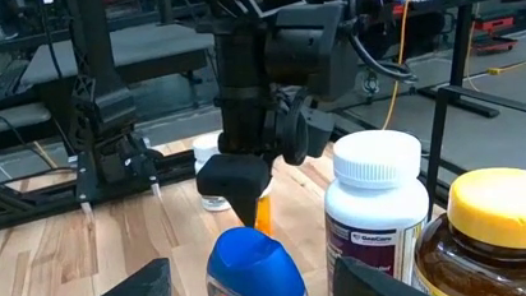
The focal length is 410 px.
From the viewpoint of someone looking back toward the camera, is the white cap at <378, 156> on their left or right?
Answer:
left
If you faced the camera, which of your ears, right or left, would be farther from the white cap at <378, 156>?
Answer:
right
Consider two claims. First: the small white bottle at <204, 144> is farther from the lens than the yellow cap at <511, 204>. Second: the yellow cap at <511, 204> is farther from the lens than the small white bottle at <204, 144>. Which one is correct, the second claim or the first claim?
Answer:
the first claim
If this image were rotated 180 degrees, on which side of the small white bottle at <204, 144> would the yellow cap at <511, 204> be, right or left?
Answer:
left
